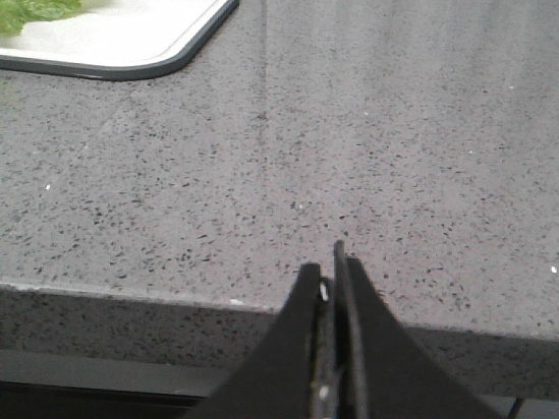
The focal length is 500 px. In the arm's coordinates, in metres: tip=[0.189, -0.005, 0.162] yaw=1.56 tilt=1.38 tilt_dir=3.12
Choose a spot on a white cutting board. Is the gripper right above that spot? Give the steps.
White cutting board: at (136, 21)
Where the gripper would land: below the image
Gap right in the image: about -0.154 m
Gap up in the image: about 0.324 m
Image right, in the arm's axes = (cos(yaw), sin(yaw)) = (cos(1.56), sin(1.56)) = (0.011, 1.000)
Image up, in the arm's axes = (-sin(yaw), cos(yaw)) = (-1.000, 0.011)
Move = gap right * image right + gap up * image up = -0.154 * (0.011, 1.000) + 0.324 * (-1.000, 0.011) = (-0.326, -0.150) m
Target = tip + move = (0.189, -0.005) + (-0.326, -0.150) = (-0.137, -0.155) m
Length of the move = sqrt((-0.326)^2 + (-0.150)^2) = 0.359 m
Lined up (within 0.02 m)? 0.359 >= 0.02, so no
